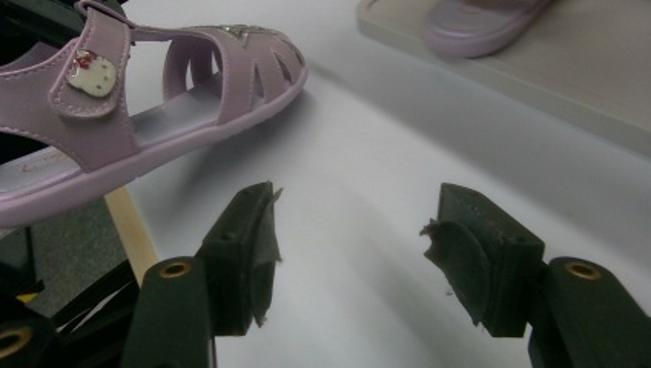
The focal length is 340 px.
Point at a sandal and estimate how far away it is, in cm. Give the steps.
Pixel: (470, 28)
Edges: (424, 29), (527, 29)
Apparent span = 527 - 424 = 103 px
Actual span ≈ 5.6 cm
Distance = focal length * actual span / apparent span = 340 * 5.6 / 103 = 18.5 cm
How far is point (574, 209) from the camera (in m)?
0.139
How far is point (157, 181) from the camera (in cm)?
21.7
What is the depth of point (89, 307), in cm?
40.5
